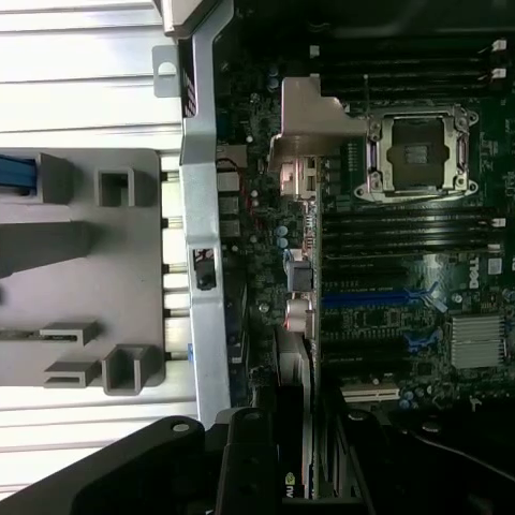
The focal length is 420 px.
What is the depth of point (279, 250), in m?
0.350
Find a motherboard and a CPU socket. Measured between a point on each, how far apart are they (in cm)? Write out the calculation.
Motherboard: pixel (415, 247), depth: about 35.0 cm
CPU socket: pixel (417, 144), depth: about 33.9 cm
Gap in the image plane: about 8.3 cm
Depth gap = 35.0 - 33.9 = 1.1 cm
Total distance = sqrt(gap in the image plane^2 + depth gap^2) = sqrt(8.3^2 + 1.1^2) = 8.4 cm
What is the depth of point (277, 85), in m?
0.332
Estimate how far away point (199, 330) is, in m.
0.204
